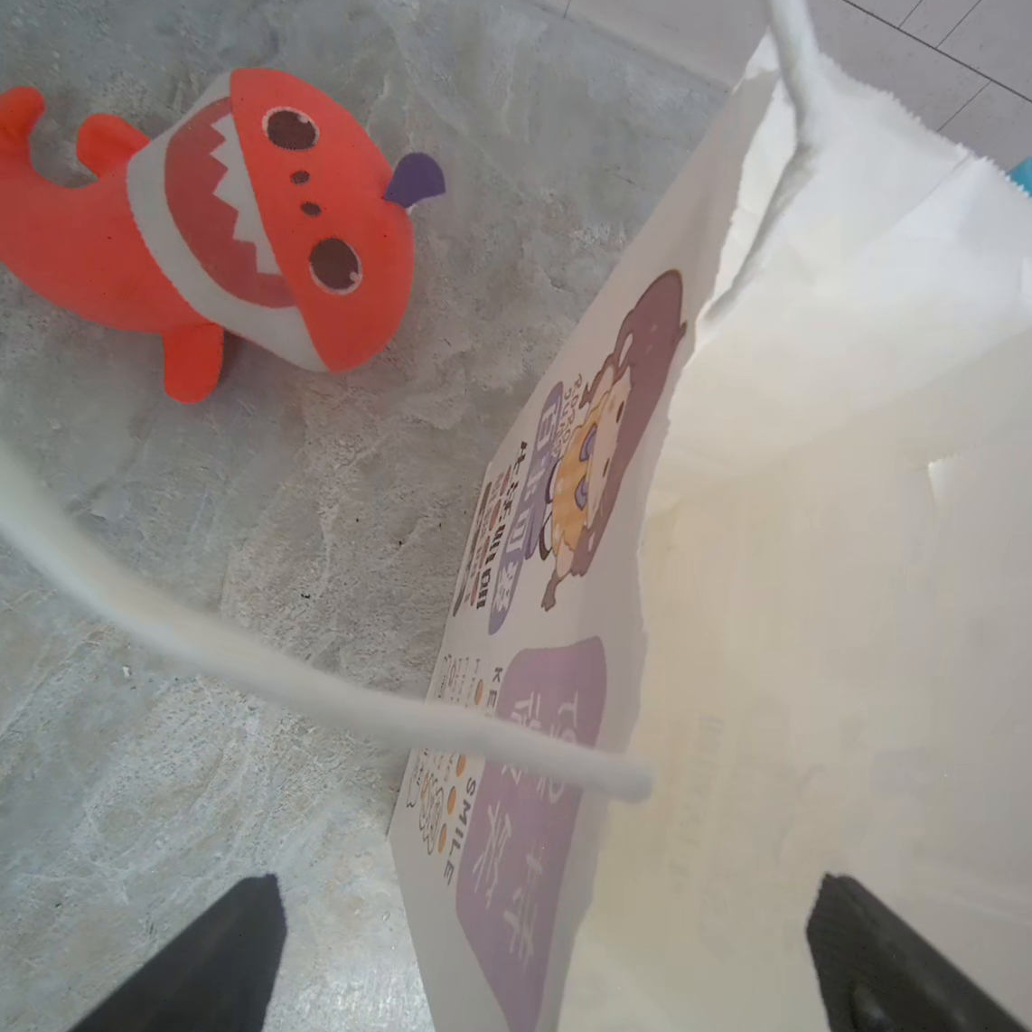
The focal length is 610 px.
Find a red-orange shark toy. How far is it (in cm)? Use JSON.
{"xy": [238, 224], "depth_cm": 26.2}
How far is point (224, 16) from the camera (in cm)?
36.2
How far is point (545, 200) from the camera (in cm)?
41.9
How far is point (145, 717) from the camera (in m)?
0.300
